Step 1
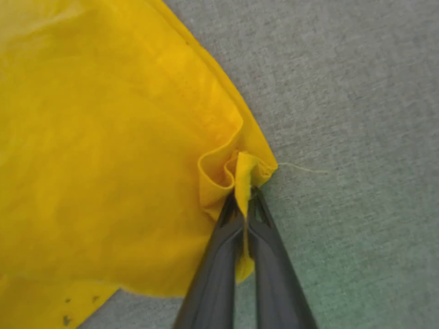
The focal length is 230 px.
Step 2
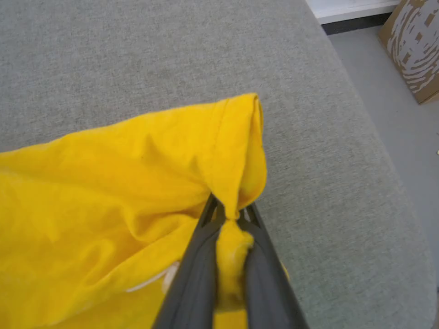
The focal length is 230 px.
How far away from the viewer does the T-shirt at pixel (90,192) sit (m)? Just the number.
0.118

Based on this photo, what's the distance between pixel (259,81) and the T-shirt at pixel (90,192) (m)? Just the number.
0.131

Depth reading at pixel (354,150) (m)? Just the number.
0.155

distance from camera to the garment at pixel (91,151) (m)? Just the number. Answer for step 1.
0.099

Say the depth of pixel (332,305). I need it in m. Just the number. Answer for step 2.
0.129

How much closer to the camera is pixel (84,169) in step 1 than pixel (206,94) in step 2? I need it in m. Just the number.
0.060

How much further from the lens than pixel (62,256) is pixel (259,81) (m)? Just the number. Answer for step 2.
0.050

